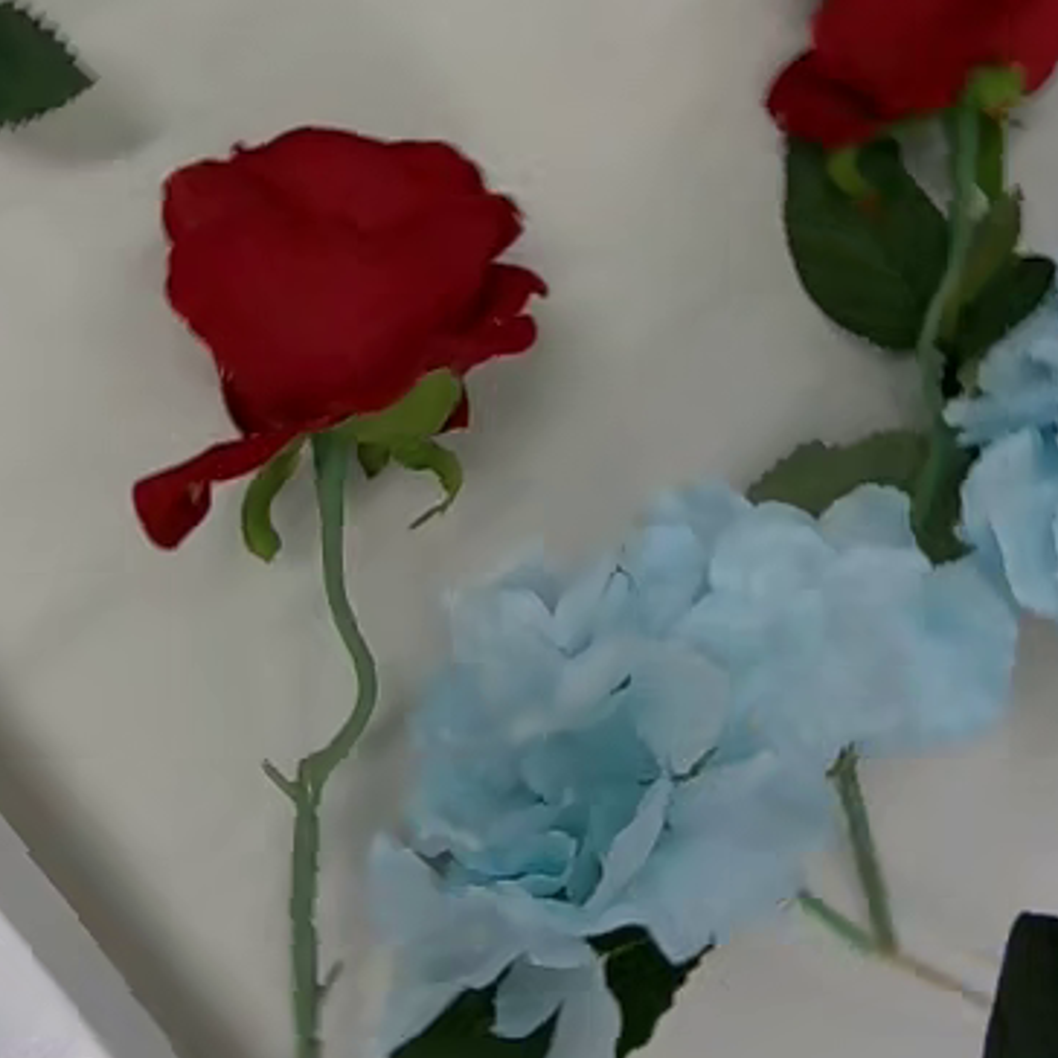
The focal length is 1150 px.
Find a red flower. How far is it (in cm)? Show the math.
Pixel: (306, 280)
Edges: (214, 161), (355, 412)
Size in the image = √((355 - 214)² + (412 - 161)²) = 288 px
Physical size ≈ 5.8 cm
Depth = focal length × physical size / size in the image = 1150 × 5.8 / 288 = 23.2 cm
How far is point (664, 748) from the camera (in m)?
0.233
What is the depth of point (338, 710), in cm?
30.0
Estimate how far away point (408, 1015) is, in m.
0.253
